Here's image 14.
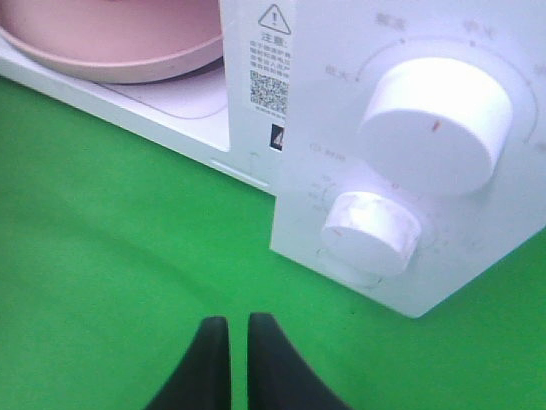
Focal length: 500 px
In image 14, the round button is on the right.
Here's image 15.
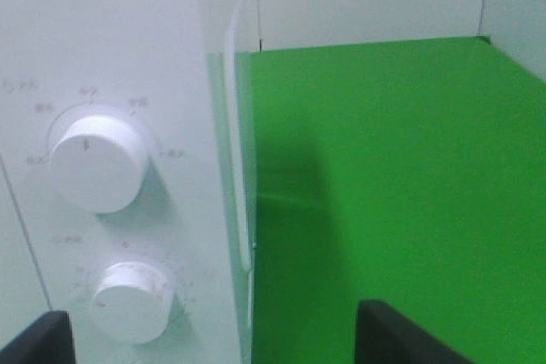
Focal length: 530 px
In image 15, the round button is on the left.
